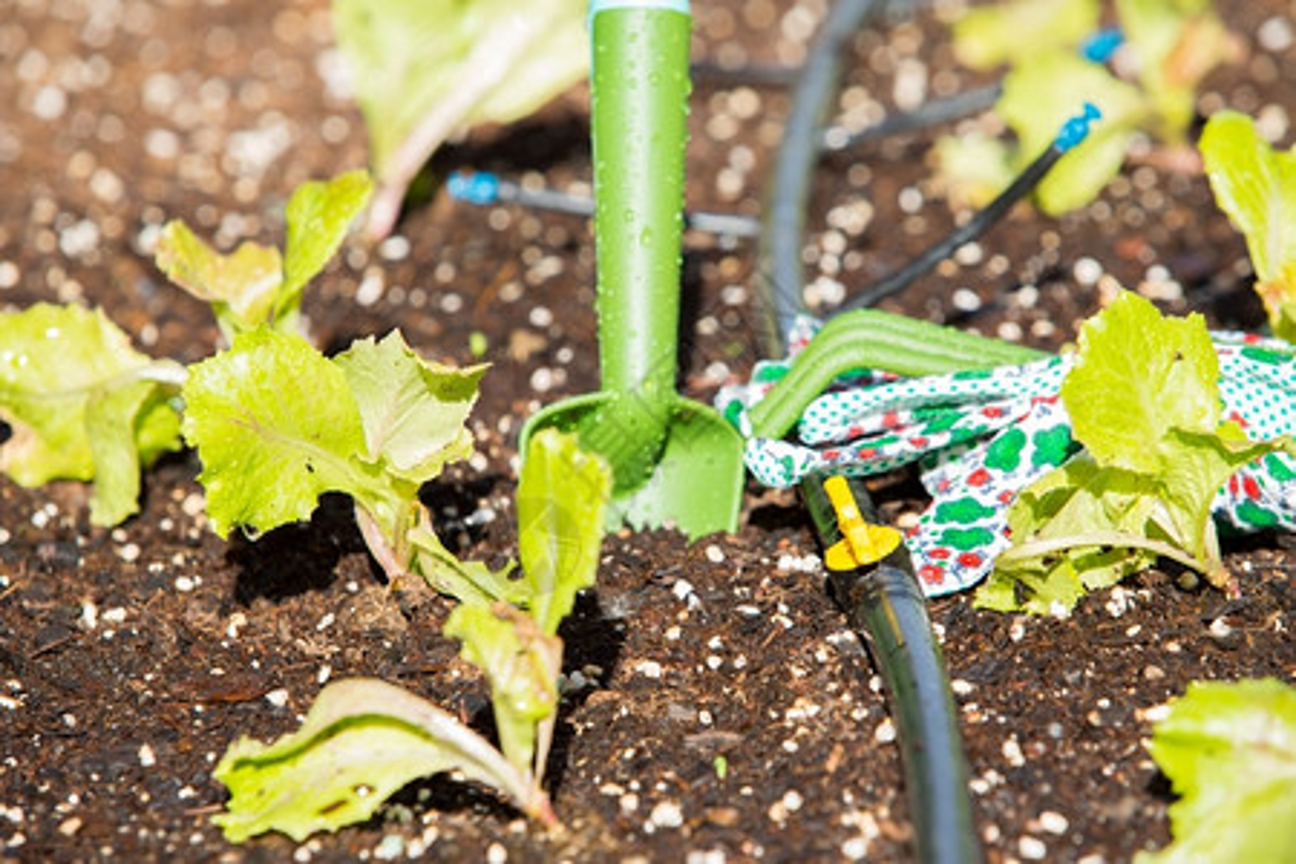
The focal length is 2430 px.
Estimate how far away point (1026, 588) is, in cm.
76.6
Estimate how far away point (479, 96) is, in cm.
101.1
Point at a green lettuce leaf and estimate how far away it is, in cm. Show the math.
Location: (355, 764)
Opposite edges: (217, 779), (493, 747)
Size in pixels = √((493 − 217)² + (779 − 747)²) = 278 px
True size ≈ 7.9 cm
Distance = focal length × true size ÷ size in pixels = 2430 × 7.9 ÷ 278 = 69.1 cm
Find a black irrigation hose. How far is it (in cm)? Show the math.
Location: (977, 220)
Opposite edges: (836, 312), (1095, 119)
Size in pixels = √((1095 − 836)² + (312 − 119)²) = 323 px
True size ≈ 10.9 cm
Distance = focal length × true size ÷ size in pixels = 2430 × 10.9 ÷ 323 = 82.0 cm
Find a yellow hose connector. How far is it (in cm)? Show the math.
Location: (856, 531)
Opposite edges: (830, 479), (871, 563)
Size in pixels = √((871 − 830)² + (563 − 479)²) = 93 px
True size ≈ 2.9 cm
Distance = focal length × true size ÷ size in pixels = 2430 × 2.9 ÷ 93 = 75.8 cm
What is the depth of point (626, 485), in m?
0.821
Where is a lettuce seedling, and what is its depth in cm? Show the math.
Location: (419, 730)
Opposite edges: (231, 839), (609, 493)
Size in pixels = √((609 − 231)² + (839 − 493)²) = 512 px
True size ≈ 14.4 cm
Distance = focal length × true size ÷ size in pixels = 2430 × 14.4 ÷ 512 = 68.3 cm
